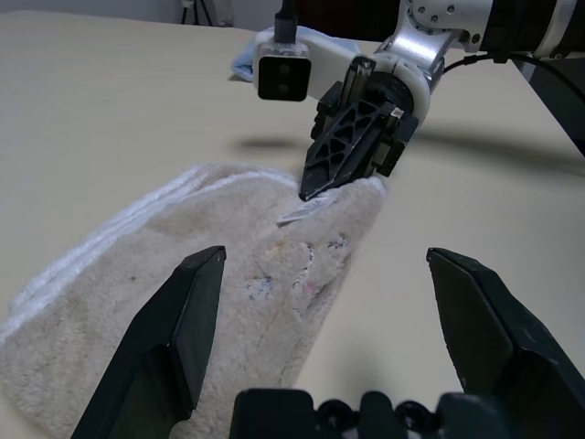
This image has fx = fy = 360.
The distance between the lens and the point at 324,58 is 0.284 m.
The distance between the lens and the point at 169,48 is 0.673 m.
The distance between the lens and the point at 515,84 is 0.571 m.
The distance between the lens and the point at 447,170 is 0.326 m.
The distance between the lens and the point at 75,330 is 0.153 m.
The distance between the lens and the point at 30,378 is 0.145 m.
